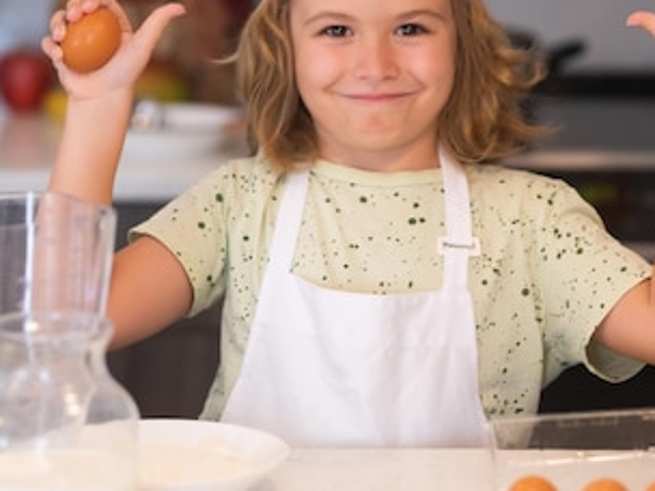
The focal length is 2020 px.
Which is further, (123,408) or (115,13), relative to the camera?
(115,13)

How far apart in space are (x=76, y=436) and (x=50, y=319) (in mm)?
77

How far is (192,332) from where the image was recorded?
113 inches

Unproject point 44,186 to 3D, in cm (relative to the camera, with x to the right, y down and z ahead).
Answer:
(-39, -8, 278)

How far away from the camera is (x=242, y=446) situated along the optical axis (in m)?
1.51

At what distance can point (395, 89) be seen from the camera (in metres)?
1.81

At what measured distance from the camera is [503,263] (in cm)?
188

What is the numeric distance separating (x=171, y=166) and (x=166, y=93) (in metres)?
0.36

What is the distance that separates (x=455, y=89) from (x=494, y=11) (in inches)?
59.7

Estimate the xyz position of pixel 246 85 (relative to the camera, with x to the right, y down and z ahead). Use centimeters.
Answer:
(-8, -16, 196)

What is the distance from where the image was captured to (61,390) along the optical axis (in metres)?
1.26

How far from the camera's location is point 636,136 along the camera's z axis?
3.01 m

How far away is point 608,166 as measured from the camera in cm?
284

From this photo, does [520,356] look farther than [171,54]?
No

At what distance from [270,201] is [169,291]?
14 cm

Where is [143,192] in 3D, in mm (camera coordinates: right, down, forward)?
(-255, -73, 2806)

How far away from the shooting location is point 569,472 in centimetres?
141

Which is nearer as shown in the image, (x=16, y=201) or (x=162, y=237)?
(x=16, y=201)

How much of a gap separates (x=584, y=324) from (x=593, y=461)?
1.34ft

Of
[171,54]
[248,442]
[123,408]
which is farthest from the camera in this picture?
[171,54]

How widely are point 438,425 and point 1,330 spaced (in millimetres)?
639

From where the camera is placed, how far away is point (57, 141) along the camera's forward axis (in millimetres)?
3070

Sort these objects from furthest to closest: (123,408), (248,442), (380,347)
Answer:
(380,347)
(248,442)
(123,408)
